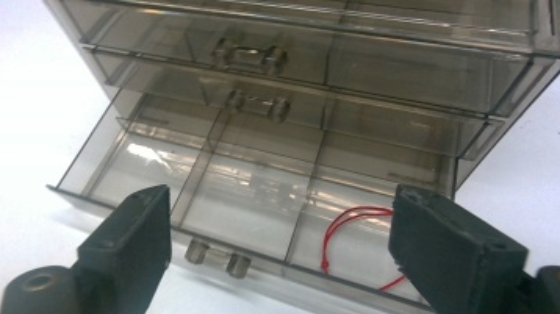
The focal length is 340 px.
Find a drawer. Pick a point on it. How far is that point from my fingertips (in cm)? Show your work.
Where the fingertips would meet: pixel (276, 206), depth: about 11.2 cm
Drawer: pixel (451, 135), depth: about 16.1 cm
Ahead = object depth - fingertip depth = 16.1 - 11.2 = 4.9 cm
Right of the fingertips: about 8.7 cm
Down from the fingertips: about -3.1 cm
Distance = sqrt(ahead^2 + right^2 + down^2) = sqrt(4.9^2 + 8.7^2 + (-3.1)^2) = 10.5 cm
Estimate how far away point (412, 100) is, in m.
0.152
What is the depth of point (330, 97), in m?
0.168
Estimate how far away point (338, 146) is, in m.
0.229
